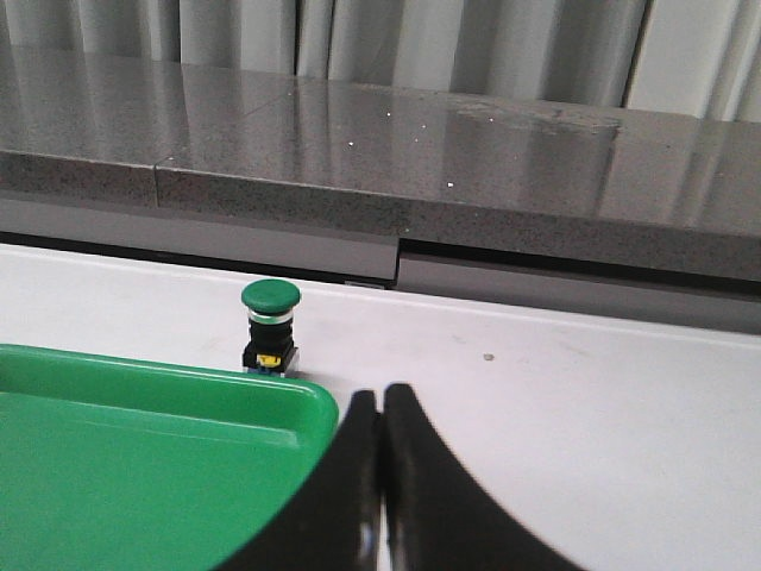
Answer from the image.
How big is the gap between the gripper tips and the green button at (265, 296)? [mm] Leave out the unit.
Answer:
272
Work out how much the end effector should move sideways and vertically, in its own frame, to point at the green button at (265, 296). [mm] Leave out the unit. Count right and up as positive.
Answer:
-76, -77
